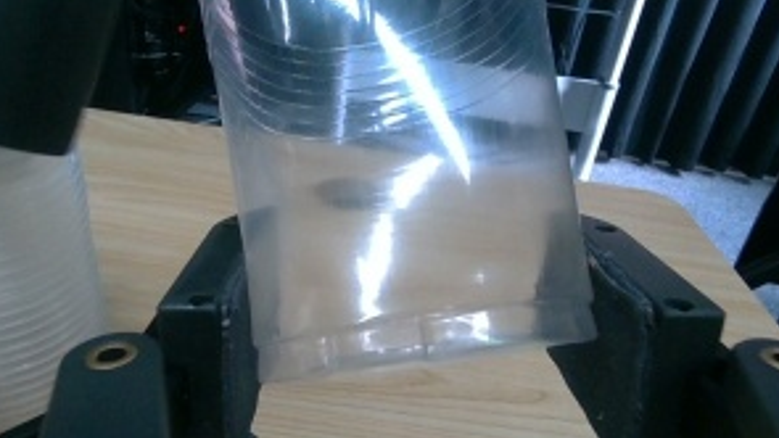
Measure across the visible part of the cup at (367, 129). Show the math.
Physical span ≈ 4.6 cm
Edge pixels: (232, 151), (558, 99)
Span in the image = √((558 − 232)² + (151 − 99)²) = 330 px
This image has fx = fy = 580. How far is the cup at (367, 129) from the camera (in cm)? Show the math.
Distance from the camera = focal length × physical span ÷ span in the image = 580 × 4.6 ÷ 330 = 8.1 cm
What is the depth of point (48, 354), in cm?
20.7
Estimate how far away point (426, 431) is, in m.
0.23
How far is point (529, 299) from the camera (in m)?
0.07
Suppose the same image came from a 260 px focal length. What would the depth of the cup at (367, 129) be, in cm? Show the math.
Distance from the camera = focal length × physical span ÷ span in the image = 260 × 4.6 ÷ 330 = 3.6 cm
